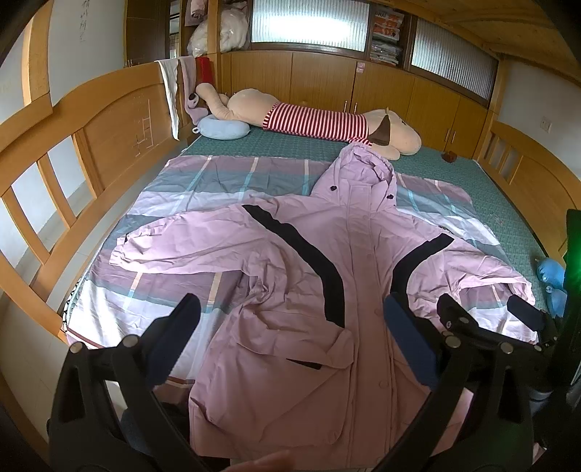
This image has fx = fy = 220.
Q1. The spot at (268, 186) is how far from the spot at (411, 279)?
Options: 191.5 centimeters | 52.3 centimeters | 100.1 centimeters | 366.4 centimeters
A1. 52.3 centimeters

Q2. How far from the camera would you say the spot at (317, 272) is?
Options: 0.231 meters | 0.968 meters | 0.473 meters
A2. 0.473 meters

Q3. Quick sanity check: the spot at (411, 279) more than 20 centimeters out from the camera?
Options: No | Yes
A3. Yes

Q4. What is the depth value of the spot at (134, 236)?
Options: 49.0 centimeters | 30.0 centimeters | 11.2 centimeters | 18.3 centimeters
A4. 49.0 centimeters

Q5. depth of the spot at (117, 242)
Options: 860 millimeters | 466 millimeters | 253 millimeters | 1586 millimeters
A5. 466 millimeters

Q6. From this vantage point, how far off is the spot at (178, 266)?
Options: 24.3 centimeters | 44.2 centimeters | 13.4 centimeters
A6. 44.2 centimeters

